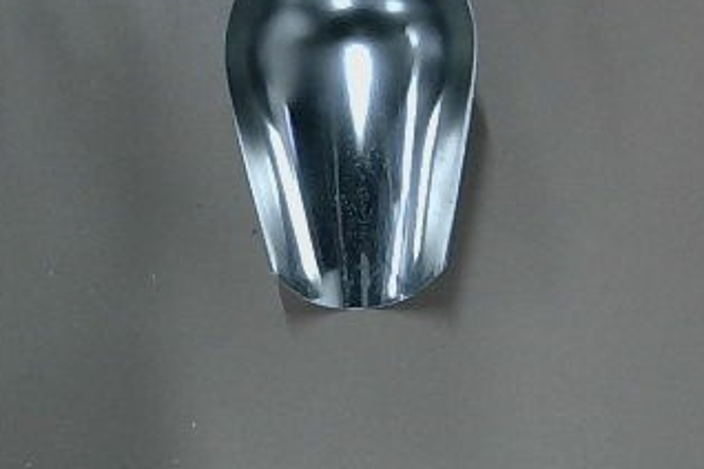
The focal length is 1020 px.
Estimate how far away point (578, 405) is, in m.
0.407
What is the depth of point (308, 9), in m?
0.392
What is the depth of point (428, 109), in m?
0.393
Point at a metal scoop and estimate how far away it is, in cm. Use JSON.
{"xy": [348, 21], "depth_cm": 39.2}
